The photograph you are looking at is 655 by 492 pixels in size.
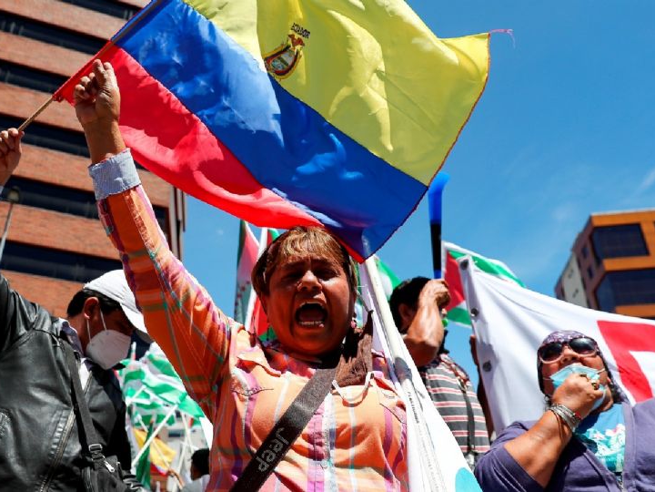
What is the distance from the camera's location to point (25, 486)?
6.77 ft

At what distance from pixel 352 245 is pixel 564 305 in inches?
92.9

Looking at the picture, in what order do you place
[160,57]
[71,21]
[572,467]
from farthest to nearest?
[71,21] → [160,57] → [572,467]

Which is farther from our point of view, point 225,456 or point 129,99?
point 129,99

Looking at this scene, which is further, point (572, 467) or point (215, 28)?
point (215, 28)

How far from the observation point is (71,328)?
8.82ft

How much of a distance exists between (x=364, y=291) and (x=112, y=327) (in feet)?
3.87

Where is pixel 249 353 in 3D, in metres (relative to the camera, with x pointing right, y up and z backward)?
(-0.20, -0.28, -1.64)

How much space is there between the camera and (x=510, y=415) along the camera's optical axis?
3538mm

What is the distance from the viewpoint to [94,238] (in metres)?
29.3

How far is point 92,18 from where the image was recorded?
32.8 metres

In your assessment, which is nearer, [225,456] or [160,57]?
[225,456]

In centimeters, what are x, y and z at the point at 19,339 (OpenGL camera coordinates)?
(-113, -34, -235)

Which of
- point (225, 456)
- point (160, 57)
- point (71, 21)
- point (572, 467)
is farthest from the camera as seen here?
point (71, 21)

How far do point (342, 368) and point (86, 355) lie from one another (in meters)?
1.51

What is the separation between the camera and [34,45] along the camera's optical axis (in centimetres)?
3131

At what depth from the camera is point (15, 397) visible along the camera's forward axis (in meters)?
2.21

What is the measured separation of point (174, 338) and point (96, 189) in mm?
408

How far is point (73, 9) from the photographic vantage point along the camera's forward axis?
3257 cm

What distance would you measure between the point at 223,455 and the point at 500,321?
2815mm

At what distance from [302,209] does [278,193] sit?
124 millimetres

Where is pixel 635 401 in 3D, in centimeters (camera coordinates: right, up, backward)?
(180, -91, -375)

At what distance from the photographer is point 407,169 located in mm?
2290
